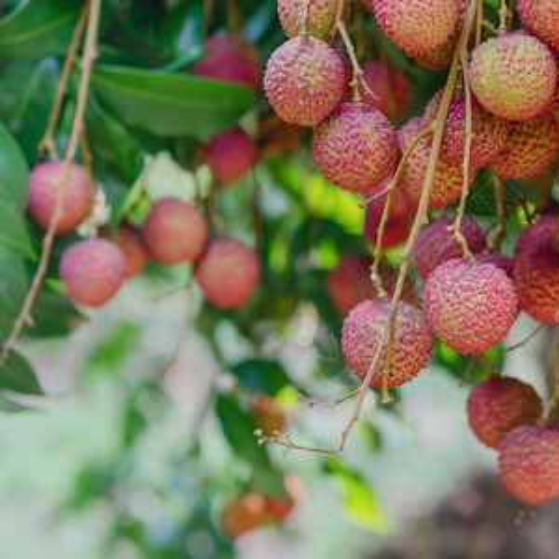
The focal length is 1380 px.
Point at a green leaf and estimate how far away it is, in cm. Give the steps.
Pixel: (170, 101)
Edges: (94, 90), (250, 107)
Span in pixels = sqrt((250 - 94)**2 + (107 - 90)**2) = 157 px
Physical span ~ 7.5 cm
Distance from the camera = focal length * physical span / span in pixels = 1380 * 7.5 / 157 = 65.9 cm
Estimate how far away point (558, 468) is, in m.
0.54
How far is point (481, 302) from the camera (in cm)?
46.6
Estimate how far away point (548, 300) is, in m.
0.53
